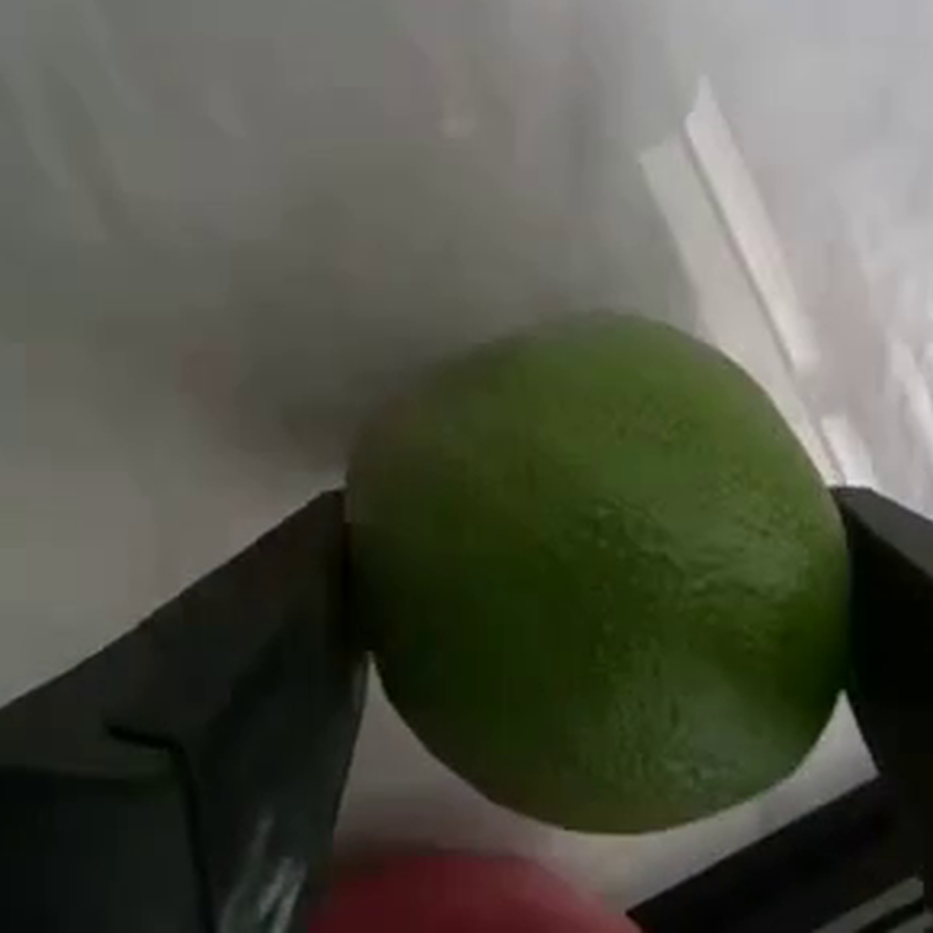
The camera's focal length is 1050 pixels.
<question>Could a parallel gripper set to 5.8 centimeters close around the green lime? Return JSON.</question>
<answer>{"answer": true}</answer>
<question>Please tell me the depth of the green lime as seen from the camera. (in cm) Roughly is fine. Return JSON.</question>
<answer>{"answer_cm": 8}</answer>
